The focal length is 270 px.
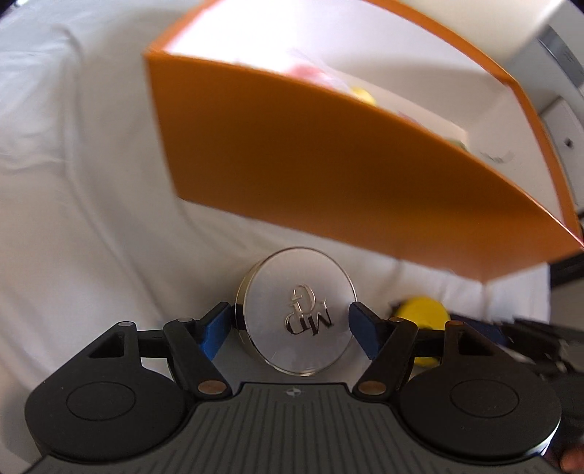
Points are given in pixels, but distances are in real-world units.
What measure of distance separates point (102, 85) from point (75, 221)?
0.530 ft

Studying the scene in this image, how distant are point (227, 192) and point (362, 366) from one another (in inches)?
5.66

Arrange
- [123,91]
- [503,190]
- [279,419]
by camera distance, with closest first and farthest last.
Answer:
[279,419] → [503,190] → [123,91]

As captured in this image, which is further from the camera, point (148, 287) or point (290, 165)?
point (148, 287)

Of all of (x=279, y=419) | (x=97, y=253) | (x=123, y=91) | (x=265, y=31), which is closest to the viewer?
(x=279, y=419)

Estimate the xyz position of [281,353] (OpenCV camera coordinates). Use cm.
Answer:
(-0.6, 5.5, 12.7)

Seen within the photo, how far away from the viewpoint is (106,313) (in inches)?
5.57

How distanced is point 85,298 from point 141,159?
0.370 feet

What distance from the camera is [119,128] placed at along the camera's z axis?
185 mm

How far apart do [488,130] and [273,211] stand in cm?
29.8

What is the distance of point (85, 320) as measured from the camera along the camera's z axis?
0.14 meters

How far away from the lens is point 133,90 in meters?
0.20

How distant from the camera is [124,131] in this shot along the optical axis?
18.6cm

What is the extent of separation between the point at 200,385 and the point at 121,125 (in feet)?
0.74

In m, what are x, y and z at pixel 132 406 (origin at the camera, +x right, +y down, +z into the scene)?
(-0.037, 0.038, 0.046)

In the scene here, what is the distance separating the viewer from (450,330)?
8.2 cm

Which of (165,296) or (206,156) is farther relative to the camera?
(165,296)

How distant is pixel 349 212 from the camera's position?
0.16 metres

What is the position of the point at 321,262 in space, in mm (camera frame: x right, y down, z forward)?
(15, 11, 148)

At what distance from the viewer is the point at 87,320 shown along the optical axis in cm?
13.6

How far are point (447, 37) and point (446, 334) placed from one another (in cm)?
29.8

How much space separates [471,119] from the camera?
28.2 cm

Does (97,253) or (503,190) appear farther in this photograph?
(97,253)
